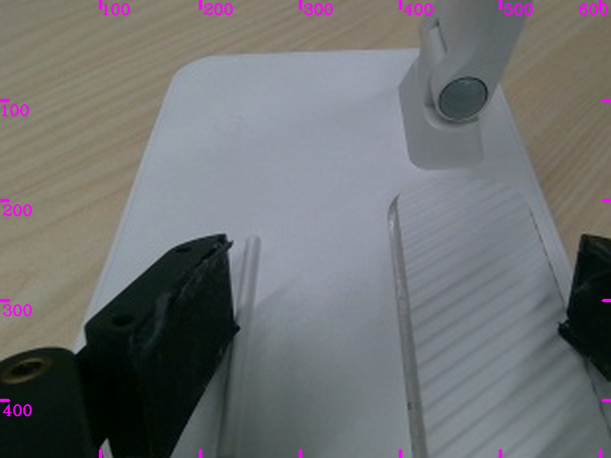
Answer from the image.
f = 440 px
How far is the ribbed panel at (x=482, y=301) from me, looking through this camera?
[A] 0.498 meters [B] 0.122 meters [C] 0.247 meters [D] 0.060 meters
B
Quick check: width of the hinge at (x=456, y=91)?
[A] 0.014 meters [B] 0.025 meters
A
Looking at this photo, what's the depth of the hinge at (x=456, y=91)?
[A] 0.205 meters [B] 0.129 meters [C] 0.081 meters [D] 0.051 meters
B
